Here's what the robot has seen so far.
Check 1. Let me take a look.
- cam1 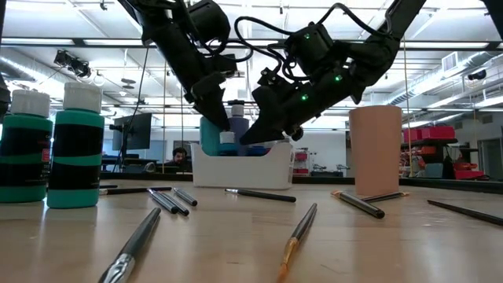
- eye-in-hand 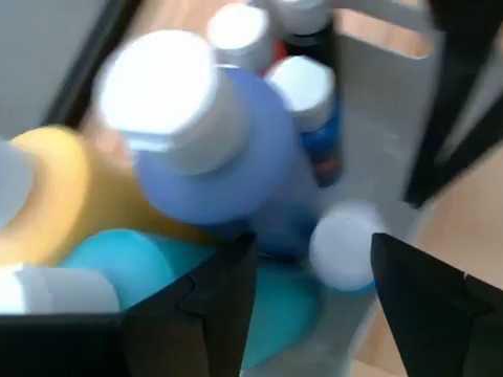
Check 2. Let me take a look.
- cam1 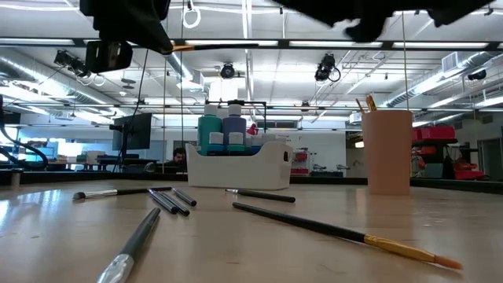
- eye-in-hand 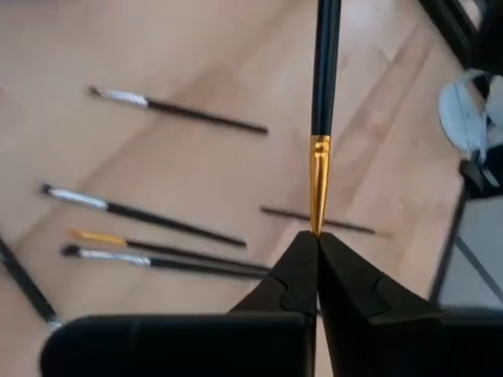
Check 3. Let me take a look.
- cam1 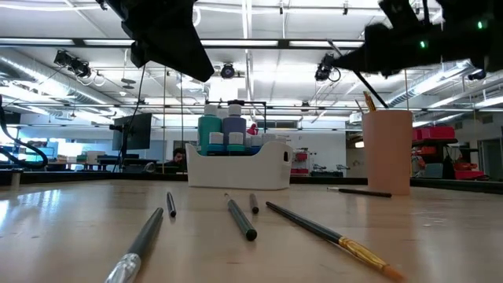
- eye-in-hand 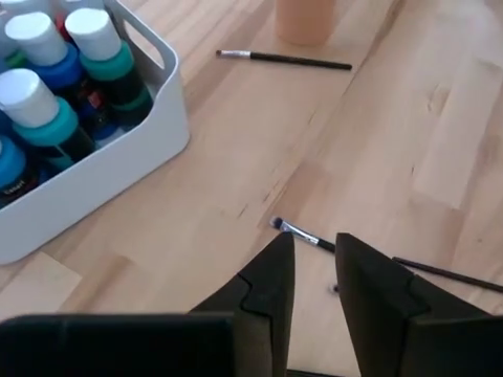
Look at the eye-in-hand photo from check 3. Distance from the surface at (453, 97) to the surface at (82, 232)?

0.354 metres

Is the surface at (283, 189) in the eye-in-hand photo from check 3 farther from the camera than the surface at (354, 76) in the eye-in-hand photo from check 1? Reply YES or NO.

YES

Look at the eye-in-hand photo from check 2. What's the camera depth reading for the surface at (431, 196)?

0.412 metres

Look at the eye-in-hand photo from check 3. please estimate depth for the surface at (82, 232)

0.270 metres

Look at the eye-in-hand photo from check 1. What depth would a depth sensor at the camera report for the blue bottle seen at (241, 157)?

0.087 metres

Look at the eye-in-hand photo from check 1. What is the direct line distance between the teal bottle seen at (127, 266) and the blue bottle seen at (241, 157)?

0.039 metres

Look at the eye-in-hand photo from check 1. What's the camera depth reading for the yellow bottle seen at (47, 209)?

0.095 metres

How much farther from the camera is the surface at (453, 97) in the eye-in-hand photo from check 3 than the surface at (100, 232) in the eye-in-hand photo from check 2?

0.090 metres

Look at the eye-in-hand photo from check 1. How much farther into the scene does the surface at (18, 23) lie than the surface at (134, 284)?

0.260 metres

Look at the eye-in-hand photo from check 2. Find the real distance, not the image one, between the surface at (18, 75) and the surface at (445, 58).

0.547 metres

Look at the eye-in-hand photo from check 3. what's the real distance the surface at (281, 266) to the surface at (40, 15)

0.242 metres

